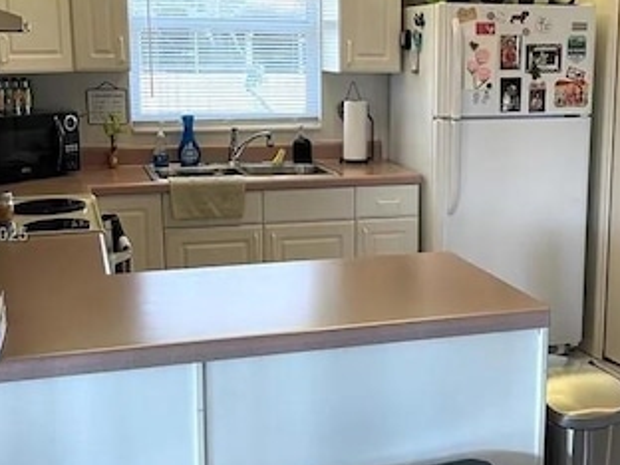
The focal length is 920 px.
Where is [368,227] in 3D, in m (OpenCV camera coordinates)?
(0.27, -0.02, 4.12)

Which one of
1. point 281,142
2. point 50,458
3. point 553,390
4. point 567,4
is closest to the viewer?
point 50,458

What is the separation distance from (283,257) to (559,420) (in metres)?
2.12

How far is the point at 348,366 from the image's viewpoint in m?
1.86

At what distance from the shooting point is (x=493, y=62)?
385cm

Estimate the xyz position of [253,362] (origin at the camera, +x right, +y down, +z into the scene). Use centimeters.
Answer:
(-11, 25, 180)

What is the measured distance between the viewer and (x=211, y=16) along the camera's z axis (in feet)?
14.7

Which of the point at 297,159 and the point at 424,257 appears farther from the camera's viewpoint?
the point at 297,159

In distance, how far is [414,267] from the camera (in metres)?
2.28

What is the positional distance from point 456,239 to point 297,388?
227cm

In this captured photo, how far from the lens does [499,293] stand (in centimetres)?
203

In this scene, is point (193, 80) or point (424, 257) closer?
point (424, 257)

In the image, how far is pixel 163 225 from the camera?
12.9 ft

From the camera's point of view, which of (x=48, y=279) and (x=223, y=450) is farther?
(x=48, y=279)

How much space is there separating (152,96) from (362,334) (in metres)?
2.92

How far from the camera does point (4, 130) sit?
3.89 metres

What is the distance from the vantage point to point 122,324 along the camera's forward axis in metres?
1.87

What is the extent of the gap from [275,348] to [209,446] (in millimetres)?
230

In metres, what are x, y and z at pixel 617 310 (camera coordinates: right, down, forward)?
(1.40, 0.36, 4.07)

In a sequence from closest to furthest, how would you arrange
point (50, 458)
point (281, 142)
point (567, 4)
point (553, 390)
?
point (50, 458), point (553, 390), point (567, 4), point (281, 142)

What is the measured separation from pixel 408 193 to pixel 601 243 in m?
0.93

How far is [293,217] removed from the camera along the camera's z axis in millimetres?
4041

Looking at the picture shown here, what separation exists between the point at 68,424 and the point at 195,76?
2987mm
